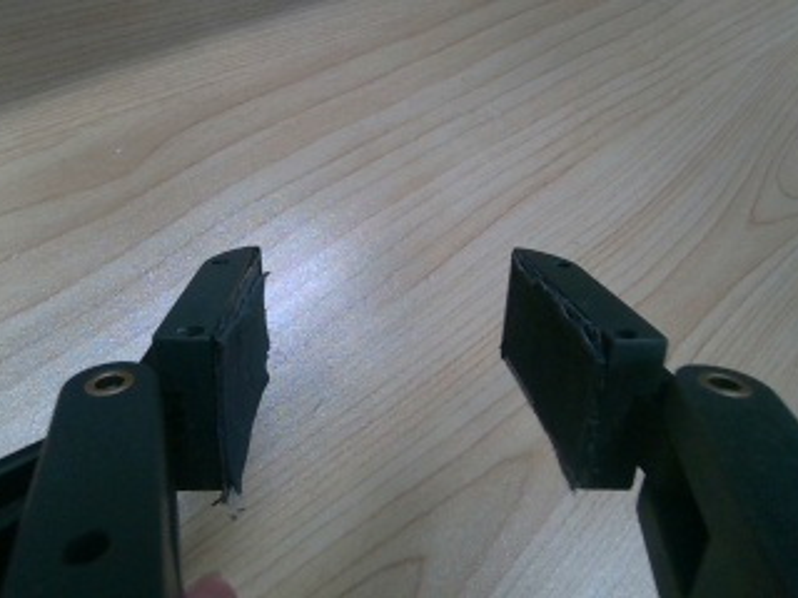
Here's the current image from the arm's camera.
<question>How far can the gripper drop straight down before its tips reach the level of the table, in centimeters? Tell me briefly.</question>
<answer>I'd estimate 4 centimeters.</answer>
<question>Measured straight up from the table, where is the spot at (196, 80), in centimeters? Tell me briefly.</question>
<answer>Its height is 0 centimeters.</answer>
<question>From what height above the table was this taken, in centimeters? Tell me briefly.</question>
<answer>It's 13 centimeters up.</answer>
